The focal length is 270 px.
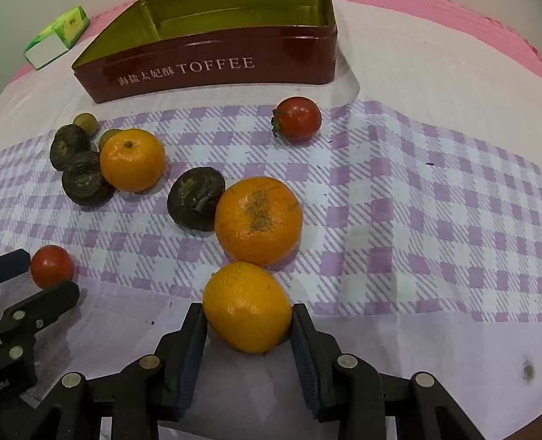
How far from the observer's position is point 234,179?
159 millimetres

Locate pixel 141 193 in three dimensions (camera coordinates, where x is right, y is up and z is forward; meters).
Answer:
(-0.084, 0.019, 0.161)

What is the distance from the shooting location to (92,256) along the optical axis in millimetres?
147

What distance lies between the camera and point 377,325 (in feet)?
0.369

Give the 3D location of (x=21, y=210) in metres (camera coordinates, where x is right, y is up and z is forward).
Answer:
(-0.231, 0.016, 0.170)

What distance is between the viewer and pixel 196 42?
15.8 centimetres

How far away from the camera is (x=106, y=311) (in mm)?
131

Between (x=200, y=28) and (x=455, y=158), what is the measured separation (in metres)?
0.295

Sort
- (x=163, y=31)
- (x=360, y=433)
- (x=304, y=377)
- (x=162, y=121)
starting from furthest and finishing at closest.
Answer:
(x=163, y=31), (x=162, y=121), (x=304, y=377), (x=360, y=433)

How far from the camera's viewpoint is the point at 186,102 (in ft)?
0.631

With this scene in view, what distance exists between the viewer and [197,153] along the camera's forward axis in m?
0.170

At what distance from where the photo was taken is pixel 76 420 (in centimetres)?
4.0

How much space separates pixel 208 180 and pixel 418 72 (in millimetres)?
217

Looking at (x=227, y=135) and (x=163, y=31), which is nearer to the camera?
(x=227, y=135)

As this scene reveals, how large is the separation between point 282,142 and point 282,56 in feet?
0.226

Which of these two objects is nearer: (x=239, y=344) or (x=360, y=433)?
(x=360, y=433)

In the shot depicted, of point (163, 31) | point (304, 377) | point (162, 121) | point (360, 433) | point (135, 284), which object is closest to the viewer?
point (360, 433)

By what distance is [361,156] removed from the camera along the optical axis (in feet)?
0.494

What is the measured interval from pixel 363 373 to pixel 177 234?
12.0cm

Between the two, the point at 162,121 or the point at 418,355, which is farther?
the point at 162,121

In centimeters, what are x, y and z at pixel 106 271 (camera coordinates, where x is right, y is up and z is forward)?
(-10.2, -3.1, 14.2)

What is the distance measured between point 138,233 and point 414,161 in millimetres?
179

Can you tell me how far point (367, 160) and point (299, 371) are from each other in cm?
11.7
